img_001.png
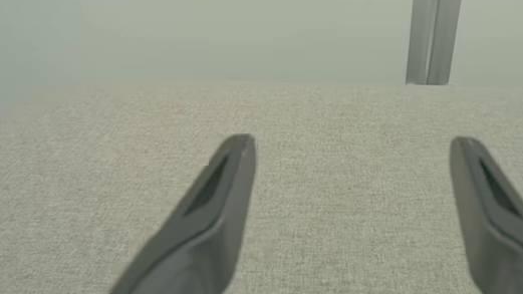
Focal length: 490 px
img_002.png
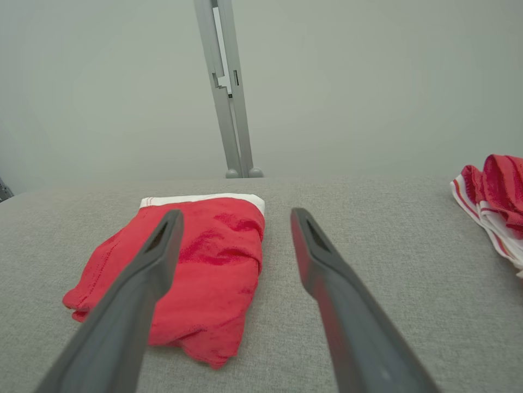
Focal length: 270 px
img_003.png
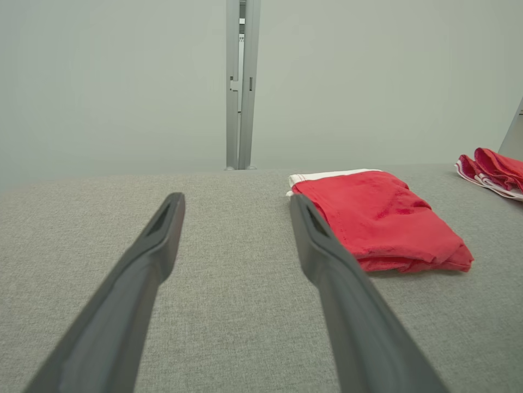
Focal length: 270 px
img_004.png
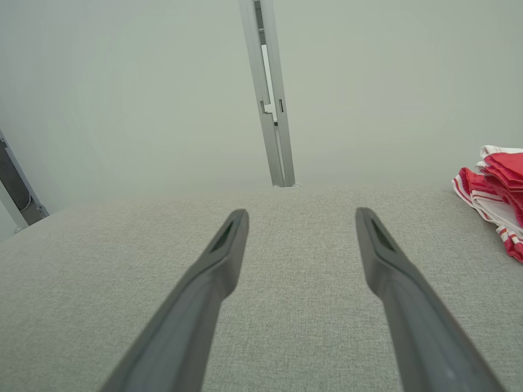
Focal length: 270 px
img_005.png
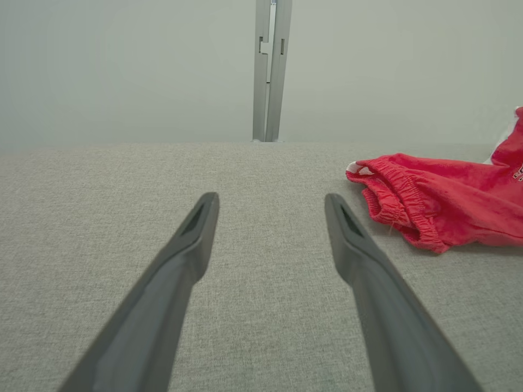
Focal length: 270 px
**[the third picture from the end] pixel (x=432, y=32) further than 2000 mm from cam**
Nope

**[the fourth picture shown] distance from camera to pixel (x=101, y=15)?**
772 mm

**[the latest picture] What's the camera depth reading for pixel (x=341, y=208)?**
99 mm

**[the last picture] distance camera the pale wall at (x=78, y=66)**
599 mm

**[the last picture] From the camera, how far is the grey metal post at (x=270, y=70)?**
663 mm

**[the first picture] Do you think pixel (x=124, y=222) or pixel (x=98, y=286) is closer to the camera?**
Pixel (x=98, y=286)

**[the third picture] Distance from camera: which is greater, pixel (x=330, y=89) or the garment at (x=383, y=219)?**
Pixel (x=330, y=89)

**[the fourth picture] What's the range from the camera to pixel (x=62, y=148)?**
1027 mm

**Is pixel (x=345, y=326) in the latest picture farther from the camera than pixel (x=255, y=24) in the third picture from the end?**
Nope

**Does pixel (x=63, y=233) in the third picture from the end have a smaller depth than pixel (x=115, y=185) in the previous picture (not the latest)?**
Yep

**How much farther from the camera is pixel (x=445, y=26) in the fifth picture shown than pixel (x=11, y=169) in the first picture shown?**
237 mm

